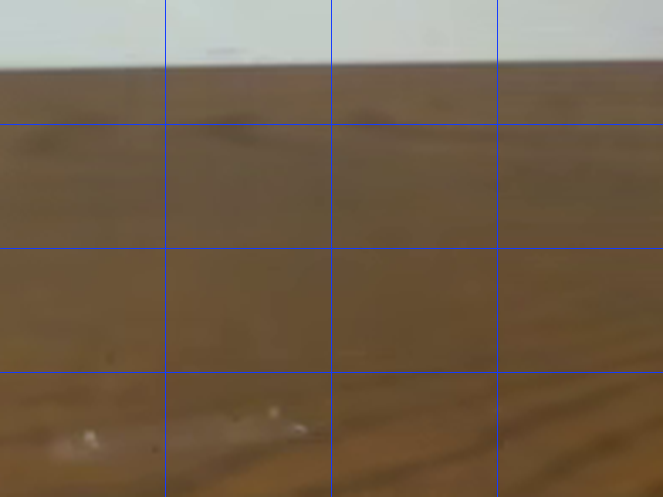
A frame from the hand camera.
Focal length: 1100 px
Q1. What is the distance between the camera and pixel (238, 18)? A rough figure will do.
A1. Looks like 24 inches.

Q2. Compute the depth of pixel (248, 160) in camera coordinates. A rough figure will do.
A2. Roughly 21 inches.

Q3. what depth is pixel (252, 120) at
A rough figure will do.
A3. It's about 22 inches away.

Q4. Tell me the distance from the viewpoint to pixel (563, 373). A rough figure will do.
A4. Maybe 16 inches.

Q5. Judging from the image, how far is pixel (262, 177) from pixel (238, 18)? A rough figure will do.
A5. I get 5 inches.

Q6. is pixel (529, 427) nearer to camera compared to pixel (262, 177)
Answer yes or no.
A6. yes

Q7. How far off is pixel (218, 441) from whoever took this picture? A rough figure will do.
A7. Maybe 14 inches.

